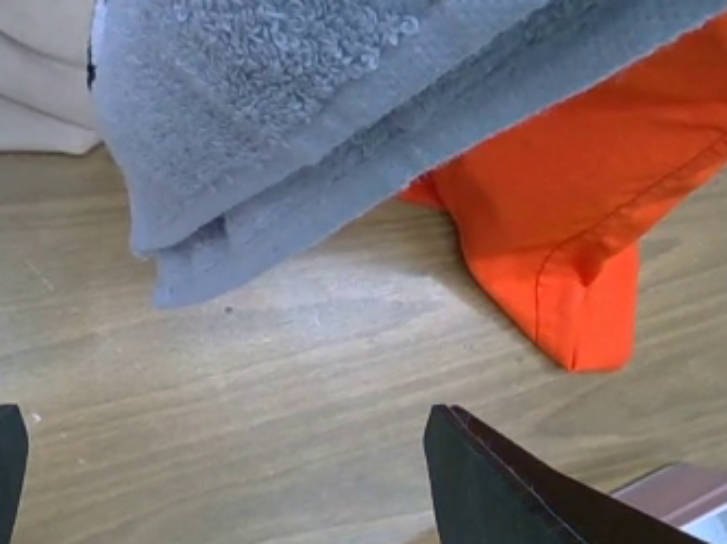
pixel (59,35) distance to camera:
31.0 cm
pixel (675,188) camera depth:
31.5 cm
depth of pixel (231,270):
19.4 cm
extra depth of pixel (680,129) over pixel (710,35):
5.2 cm
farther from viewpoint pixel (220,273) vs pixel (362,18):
pixel (220,273)
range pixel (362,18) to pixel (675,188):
24.6 cm
